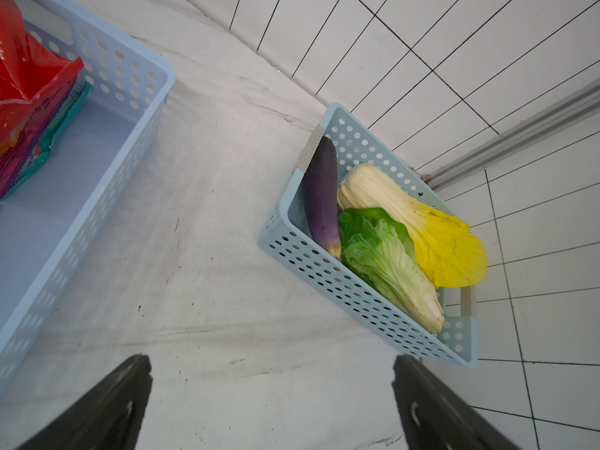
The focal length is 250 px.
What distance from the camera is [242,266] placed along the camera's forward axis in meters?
0.285

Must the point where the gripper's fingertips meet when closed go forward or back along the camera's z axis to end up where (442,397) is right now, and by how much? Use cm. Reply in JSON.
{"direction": "back", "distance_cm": 1.8}

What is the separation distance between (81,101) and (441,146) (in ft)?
1.958

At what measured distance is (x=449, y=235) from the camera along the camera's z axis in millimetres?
355

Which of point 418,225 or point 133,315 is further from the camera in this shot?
point 418,225

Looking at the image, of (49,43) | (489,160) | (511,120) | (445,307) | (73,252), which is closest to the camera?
(73,252)

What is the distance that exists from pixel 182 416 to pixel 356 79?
1.724ft

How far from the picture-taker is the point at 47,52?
0.519ft

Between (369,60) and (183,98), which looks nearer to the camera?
(183,98)

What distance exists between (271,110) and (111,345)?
13.87 inches

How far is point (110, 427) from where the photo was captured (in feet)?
0.219

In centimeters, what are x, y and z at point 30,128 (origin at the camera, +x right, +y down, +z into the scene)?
(-22.8, -7.7, 18.8)

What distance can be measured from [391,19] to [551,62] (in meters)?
0.234

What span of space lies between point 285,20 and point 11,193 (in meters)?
0.437

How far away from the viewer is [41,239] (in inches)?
7.46

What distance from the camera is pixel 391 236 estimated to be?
30.0 cm

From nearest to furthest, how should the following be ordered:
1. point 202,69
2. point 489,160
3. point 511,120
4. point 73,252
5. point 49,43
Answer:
point 73,252, point 49,43, point 202,69, point 511,120, point 489,160

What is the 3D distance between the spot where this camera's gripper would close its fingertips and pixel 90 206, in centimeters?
15.5

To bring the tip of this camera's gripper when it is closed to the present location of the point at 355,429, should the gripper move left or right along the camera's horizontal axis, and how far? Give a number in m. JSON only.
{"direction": "right", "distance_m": 0.072}

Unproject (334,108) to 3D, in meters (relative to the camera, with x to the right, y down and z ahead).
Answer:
(0.043, -0.144, 0.341)

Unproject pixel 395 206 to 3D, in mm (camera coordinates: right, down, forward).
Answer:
(126, -23, 356)

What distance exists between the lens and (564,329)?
35.4cm

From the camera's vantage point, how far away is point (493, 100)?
18.23 inches

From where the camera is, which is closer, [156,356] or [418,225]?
[156,356]

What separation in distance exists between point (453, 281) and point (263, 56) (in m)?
0.469

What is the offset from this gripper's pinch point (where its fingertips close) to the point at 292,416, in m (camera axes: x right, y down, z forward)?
(0.001, 0.134, 0.167)

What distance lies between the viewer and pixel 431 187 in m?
0.604
